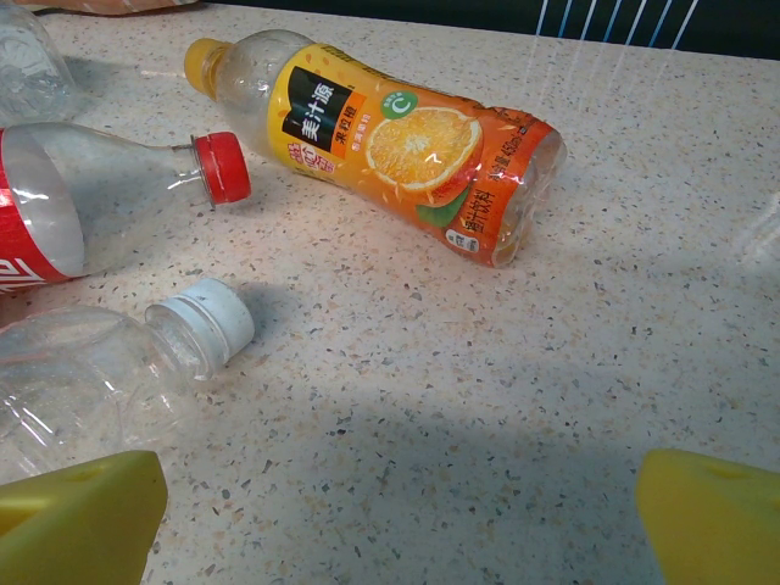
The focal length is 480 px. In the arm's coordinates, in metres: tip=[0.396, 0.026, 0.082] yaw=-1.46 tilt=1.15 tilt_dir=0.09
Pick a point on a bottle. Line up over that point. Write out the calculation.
Bottle: at (467, 170)
Going straight down, the gripper lands at: (387, 555)
Error right in the image ≈ 0.028 m
Error up in the image ≈ 0.120 m
Image right, in the arm's axes = (cos(yaw), sin(yaw)) = (cos(-1.46), sin(-1.46)) = (0.111, -0.994)
Image up, in the arm's axes = (-sin(yaw), cos(yaw)) = (0.994, 0.111)
Move = error right × image right + error up × image up = 0.028 × (0.111, -0.994) + 0.120 × (0.994, 0.111) = (0.122, -0.015) m
New position = tip + move = (0.396, 0.026) + (0.122, -0.015) = (0.518, 0.011) m
Distance to move = √(0.122² + (-0.015)²) = 0.123 m
Lined up before moving (within 0.02 m)? 0.123 ≥ 0.02, so no
